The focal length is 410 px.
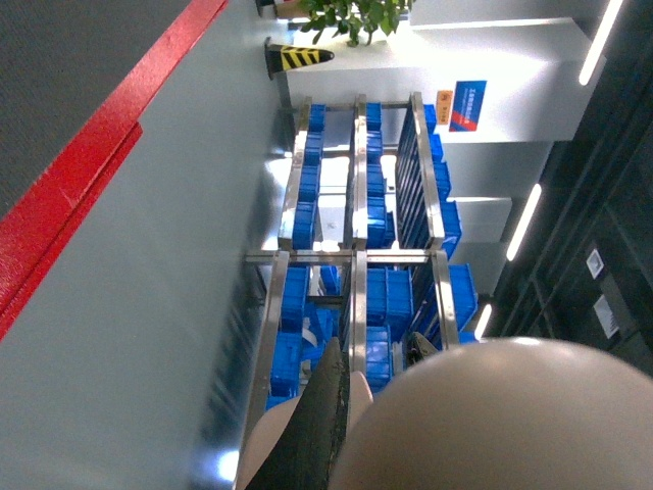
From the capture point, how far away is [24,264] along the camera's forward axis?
0.230 m

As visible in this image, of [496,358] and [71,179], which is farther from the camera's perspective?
[71,179]

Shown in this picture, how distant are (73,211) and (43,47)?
9.2 cm

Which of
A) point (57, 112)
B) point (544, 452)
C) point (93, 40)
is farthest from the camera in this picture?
point (93, 40)

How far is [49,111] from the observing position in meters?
0.204

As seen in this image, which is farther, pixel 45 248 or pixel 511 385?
pixel 45 248

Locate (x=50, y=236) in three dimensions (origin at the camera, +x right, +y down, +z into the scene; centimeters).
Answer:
(-16.5, -1.0, 23.3)

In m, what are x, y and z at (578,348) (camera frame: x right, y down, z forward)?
(0.044, 0.018, 0.075)

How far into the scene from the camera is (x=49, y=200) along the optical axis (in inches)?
8.94

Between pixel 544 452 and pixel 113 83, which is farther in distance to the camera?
pixel 113 83

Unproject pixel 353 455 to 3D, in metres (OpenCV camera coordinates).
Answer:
(0.003, 0.036, 0.072)

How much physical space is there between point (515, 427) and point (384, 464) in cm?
2.2

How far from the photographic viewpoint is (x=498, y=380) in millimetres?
70

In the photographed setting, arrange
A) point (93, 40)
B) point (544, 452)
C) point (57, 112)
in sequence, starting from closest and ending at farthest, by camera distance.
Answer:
point (544, 452)
point (57, 112)
point (93, 40)

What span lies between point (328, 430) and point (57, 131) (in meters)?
0.216

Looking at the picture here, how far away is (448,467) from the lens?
0.203ft

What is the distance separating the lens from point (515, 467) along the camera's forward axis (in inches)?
2.32

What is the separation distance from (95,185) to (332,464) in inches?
10.53

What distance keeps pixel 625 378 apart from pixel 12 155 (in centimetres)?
23.5

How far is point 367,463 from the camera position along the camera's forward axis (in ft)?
0.225

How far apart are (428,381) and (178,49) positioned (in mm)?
365

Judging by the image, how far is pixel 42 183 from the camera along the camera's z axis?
0.219 metres

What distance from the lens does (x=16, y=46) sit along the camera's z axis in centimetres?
18.6
